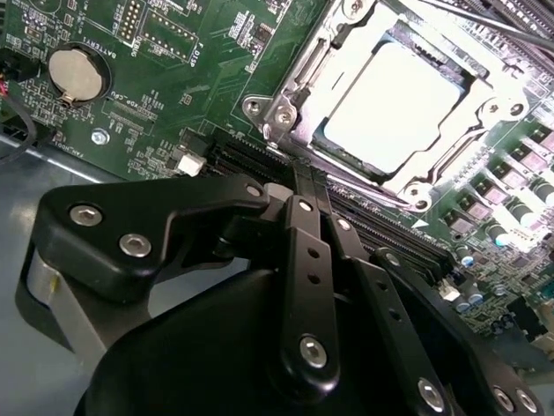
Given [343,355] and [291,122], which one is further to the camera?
[291,122]

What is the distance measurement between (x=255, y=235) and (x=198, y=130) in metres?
0.066

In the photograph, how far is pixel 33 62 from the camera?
0.134m

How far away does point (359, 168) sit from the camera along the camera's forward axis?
15.9 centimetres

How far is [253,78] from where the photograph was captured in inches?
5.46

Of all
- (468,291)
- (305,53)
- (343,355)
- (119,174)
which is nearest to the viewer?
(343,355)

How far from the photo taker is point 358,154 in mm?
148

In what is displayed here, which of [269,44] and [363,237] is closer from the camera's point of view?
[269,44]

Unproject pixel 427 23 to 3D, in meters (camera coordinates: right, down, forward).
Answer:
(0.054, -0.067, 0.124)

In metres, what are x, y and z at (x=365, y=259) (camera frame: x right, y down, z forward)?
(0.028, 0.016, 0.111)

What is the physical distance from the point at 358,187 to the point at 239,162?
0.187ft

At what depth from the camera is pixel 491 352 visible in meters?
0.089

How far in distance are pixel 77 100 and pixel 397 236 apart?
0.523 ft

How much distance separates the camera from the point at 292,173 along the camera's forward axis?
0.465ft

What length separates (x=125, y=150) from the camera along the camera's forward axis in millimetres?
157

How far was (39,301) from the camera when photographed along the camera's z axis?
0.075 meters

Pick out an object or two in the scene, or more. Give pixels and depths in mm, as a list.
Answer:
- green motherboard [184, 78]: 139 mm
- round coin battery [77, 72]: 132 mm

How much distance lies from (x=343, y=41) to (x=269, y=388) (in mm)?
115
